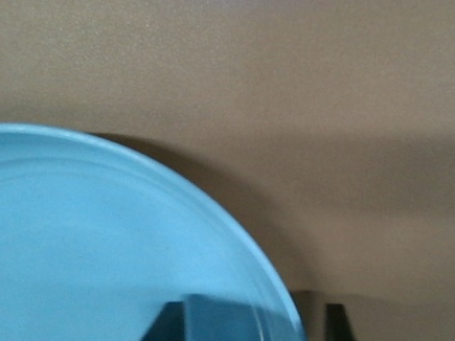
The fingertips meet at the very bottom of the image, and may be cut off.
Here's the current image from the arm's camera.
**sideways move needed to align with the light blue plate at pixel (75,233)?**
That's 68 millimetres left.

